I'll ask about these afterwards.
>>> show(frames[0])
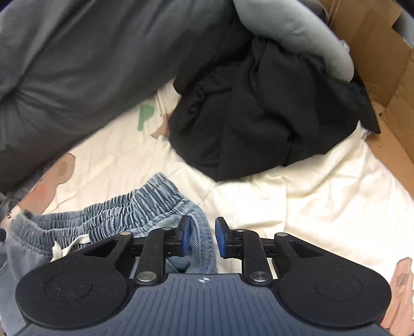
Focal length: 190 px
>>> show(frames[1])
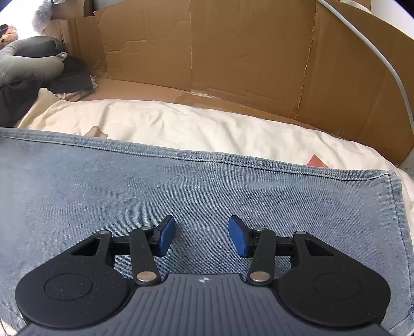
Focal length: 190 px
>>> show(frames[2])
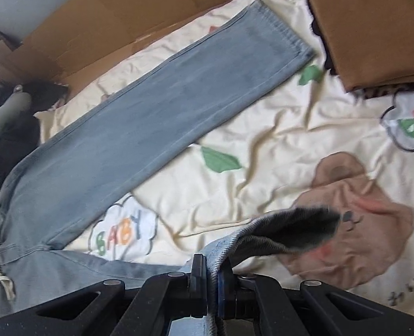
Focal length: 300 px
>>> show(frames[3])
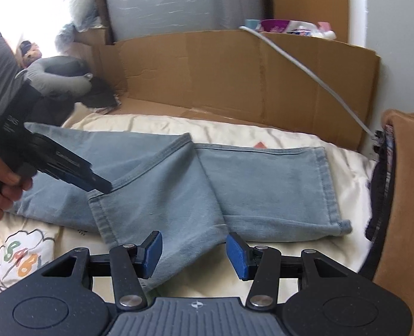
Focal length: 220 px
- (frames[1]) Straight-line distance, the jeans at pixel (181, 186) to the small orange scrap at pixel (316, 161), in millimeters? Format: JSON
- {"estimate_mm": 166}
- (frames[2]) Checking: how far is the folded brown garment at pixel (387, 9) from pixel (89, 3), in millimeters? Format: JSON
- {"estimate_mm": 671}
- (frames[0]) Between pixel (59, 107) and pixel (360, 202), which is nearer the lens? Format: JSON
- {"estimate": "pixel (360, 202)"}
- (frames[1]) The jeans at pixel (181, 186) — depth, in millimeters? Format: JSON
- {"estimate_mm": 189}
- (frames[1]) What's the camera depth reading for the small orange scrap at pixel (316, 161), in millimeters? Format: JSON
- {"estimate_mm": 213}
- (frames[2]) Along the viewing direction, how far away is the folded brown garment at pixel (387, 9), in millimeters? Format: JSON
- {"estimate_mm": 337}
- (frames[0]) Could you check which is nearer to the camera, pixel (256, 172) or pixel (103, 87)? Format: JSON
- {"estimate": "pixel (256, 172)"}
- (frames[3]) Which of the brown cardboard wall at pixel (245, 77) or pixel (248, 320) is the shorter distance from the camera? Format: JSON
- {"estimate": "pixel (248, 320)"}
